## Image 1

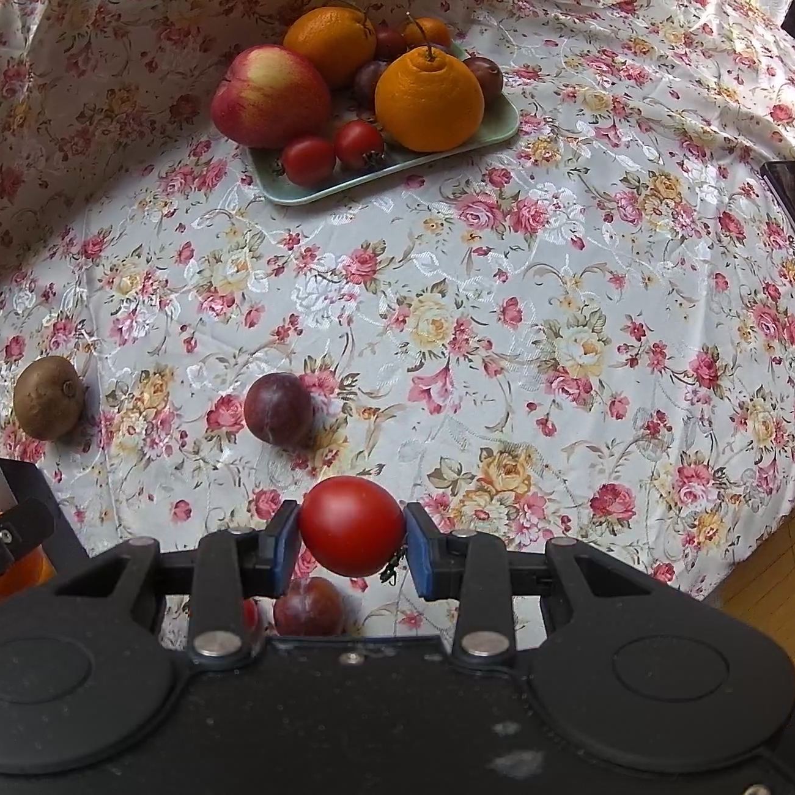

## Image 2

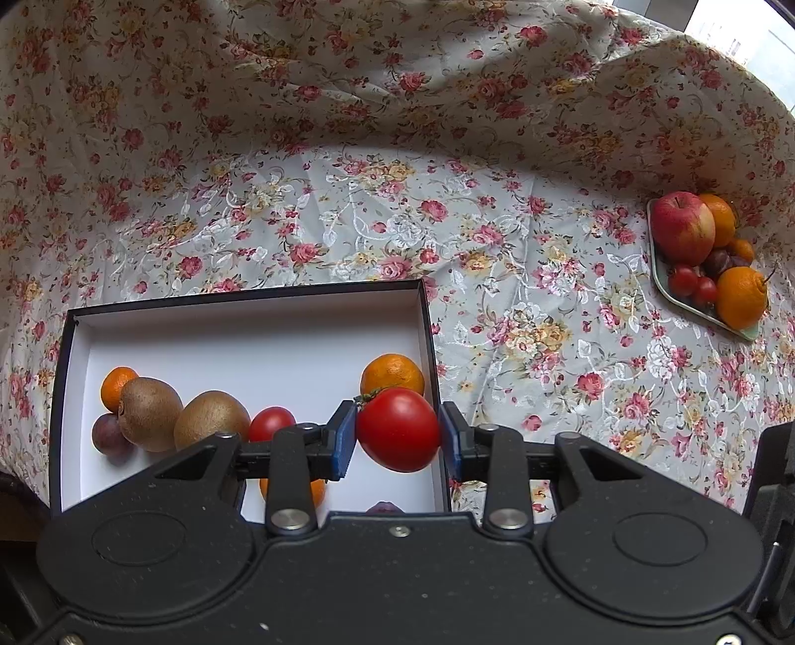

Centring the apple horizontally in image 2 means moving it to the left.
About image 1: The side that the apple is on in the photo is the left.
